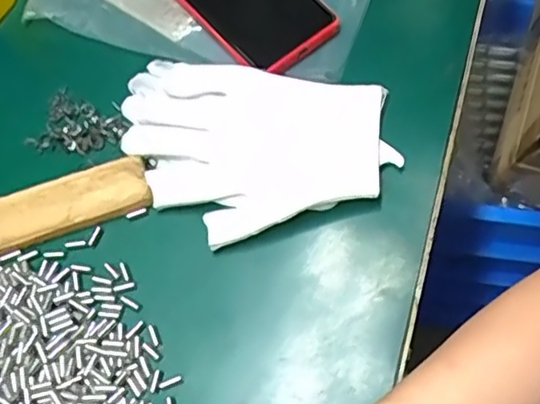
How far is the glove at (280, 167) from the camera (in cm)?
38.6
